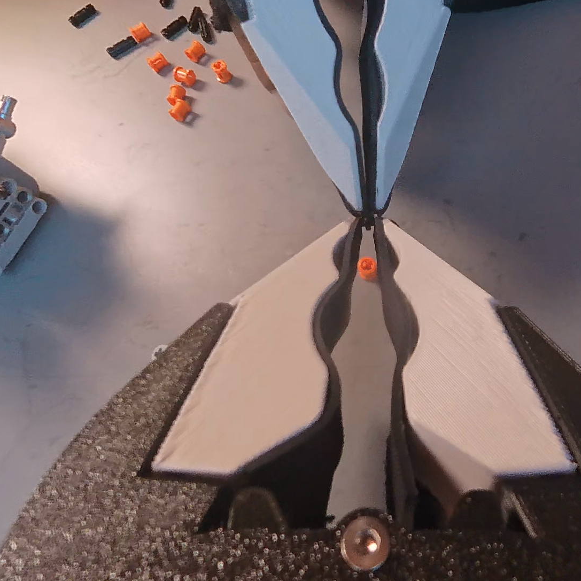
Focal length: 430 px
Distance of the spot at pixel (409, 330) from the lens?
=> The depth is 9.4cm.
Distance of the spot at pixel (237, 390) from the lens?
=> The depth is 8.1cm.
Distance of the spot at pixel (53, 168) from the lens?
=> The depth is 22.9cm.
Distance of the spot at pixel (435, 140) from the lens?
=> The depth is 18.7cm.
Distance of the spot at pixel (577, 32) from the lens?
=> The depth is 18.7cm.
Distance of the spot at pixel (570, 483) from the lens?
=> The depth is 5.7cm.
